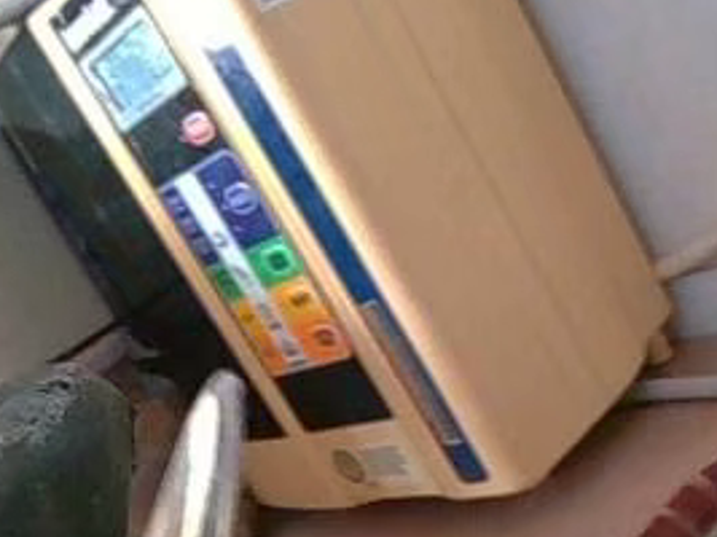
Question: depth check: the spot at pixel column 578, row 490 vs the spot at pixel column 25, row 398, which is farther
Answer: The spot at pixel column 578, row 490

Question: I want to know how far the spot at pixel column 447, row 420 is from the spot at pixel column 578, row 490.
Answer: 7 cm

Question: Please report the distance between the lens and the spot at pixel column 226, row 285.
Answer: 49 cm

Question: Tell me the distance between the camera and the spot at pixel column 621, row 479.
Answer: 44 cm

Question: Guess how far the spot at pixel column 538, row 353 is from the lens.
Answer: 45 cm

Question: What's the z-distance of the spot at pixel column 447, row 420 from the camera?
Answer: 43 cm

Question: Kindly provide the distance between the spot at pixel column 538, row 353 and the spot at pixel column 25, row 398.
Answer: 37 cm

